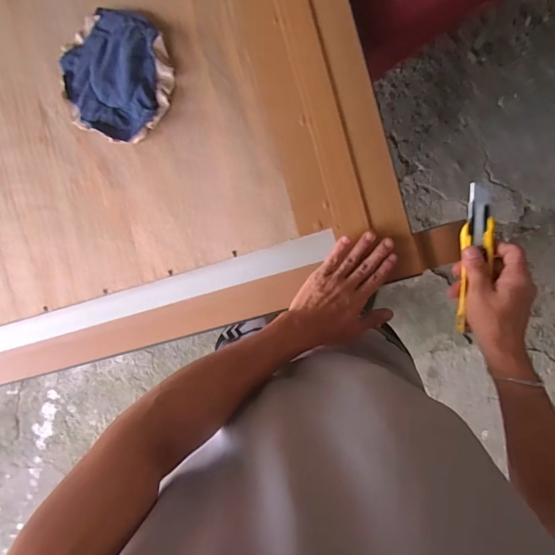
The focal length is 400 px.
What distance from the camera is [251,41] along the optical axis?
522 mm

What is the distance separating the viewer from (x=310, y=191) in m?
0.529

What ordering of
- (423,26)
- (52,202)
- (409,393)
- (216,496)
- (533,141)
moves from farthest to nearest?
(533,141) → (423,26) → (52,202) → (409,393) → (216,496)

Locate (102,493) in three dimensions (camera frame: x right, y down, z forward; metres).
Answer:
(-0.116, 0.143, 0.258)

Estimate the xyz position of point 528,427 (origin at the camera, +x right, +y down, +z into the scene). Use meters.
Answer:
(0.237, 0.142, 0.376)

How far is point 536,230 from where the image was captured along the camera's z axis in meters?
1.239

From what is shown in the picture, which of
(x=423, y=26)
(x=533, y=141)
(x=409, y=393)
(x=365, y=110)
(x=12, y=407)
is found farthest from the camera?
(x=12, y=407)

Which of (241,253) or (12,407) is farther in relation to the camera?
(12,407)

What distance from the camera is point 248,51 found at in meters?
0.523

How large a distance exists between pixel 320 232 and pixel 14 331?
0.486 m

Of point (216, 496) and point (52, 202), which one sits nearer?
point (216, 496)

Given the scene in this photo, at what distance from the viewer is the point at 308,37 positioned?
513mm

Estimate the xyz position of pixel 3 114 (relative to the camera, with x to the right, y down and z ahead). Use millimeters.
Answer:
(-397, -235, 574)

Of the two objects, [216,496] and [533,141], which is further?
[533,141]

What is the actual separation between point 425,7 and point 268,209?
0.465 m

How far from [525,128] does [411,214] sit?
0.415 m

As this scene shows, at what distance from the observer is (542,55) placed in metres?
1.187

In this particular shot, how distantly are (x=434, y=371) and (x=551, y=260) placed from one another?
0.494 meters

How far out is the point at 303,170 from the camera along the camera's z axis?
527 millimetres

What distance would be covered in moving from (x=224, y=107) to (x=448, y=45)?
3.262ft

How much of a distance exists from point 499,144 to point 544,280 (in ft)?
1.454

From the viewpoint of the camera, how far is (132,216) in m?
0.564

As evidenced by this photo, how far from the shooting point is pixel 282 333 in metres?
0.451
